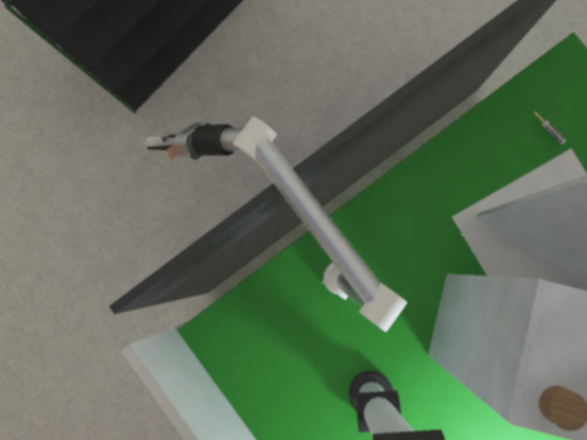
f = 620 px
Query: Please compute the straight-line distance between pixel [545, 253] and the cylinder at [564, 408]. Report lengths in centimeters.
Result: 61 centimeters
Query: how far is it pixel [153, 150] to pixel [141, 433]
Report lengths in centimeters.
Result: 123 centimeters
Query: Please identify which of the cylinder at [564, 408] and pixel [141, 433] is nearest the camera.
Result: the cylinder at [564, 408]
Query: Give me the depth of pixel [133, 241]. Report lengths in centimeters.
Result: 223 centimeters
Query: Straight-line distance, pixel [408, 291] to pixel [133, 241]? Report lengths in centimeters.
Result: 116 centimeters
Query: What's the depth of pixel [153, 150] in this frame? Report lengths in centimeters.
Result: 137 centimeters
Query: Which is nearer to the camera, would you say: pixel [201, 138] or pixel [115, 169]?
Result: pixel [201, 138]
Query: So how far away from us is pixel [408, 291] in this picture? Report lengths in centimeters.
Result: 143 centimeters
